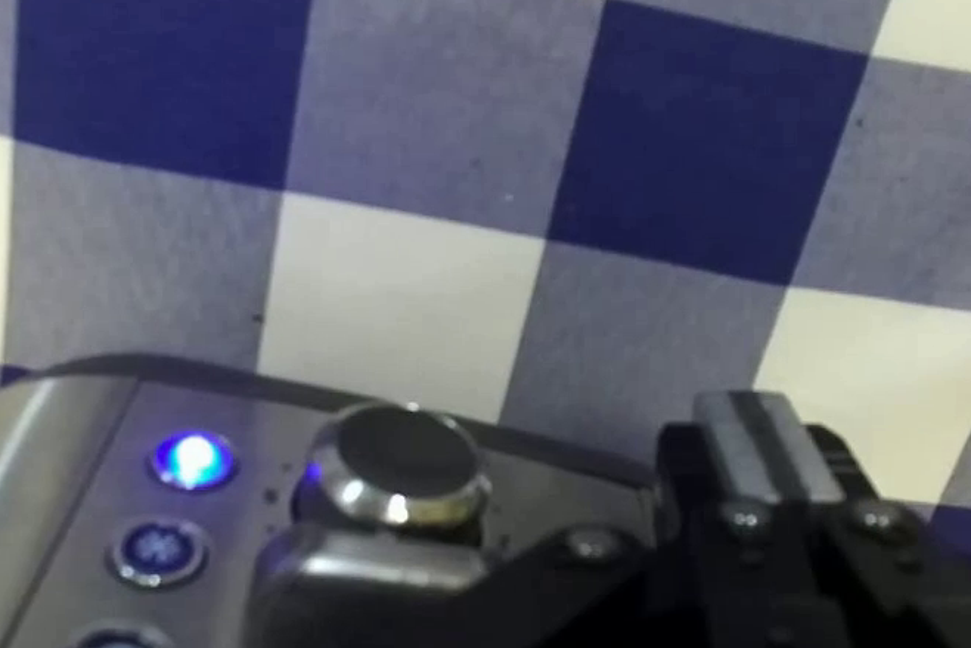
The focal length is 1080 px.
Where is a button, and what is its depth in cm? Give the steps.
Location: (192, 462)
Edge pixels: (152, 461), (233, 461)
Apparent size = 233 - 152 = 81 px
Real size ≈ 1.0 cm
Depth = focal length * real size / apparent size = 1080 * 1.0 / 81 = 13.3 cm
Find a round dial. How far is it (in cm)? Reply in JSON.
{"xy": [410, 462], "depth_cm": 13.4}
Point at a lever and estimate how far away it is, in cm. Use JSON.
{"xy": [344, 580], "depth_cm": 12.1}
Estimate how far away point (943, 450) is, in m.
0.210
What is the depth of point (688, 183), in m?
0.185
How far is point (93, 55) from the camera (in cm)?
17.3
